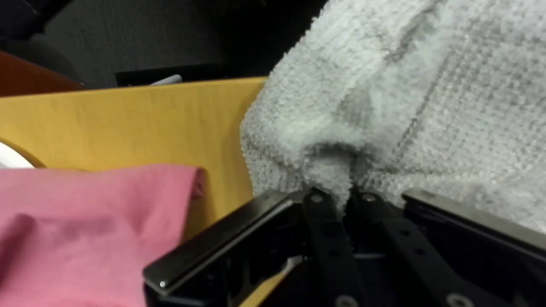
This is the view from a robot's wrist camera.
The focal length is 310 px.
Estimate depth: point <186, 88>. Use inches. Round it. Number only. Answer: 8
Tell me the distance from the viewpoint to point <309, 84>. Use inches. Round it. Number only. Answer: 6
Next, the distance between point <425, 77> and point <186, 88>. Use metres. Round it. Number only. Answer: 0.14
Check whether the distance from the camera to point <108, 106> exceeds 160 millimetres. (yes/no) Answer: yes
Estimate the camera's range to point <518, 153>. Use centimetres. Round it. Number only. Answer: 14
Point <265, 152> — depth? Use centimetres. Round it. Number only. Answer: 15
